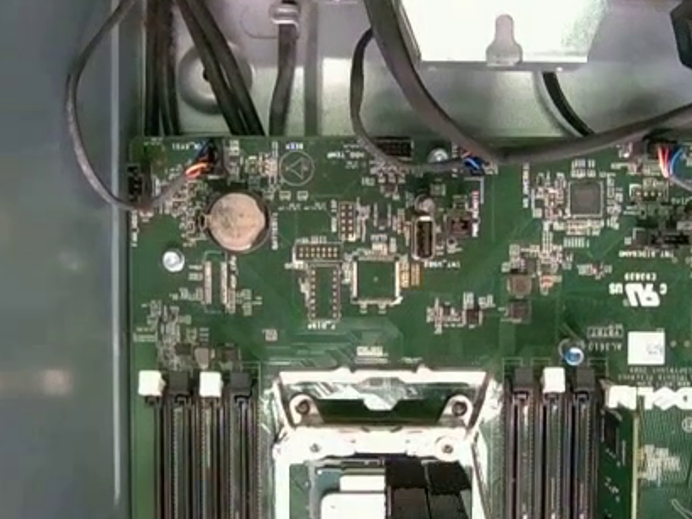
The surface at (582, 394) has a depth from the camera of 0.225 m.
The surface at (374, 262) is at a depth of 0.239 m.
The surface at (71, 377) lies at roughly 0.208 m from the camera.
The range from the camera to the surface at (577, 286) is 0.236 m.
From where the picture was taken, the surface at (455, 316) is about 0.239 m away.
The surface at (577, 286) lies at a distance from the surface at (374, 262) of about 0.073 m.
The surface at (347, 10) lies at roughly 0.245 m from the camera.
In this image, the depth of the surface at (589, 484) is roughly 0.239 m.
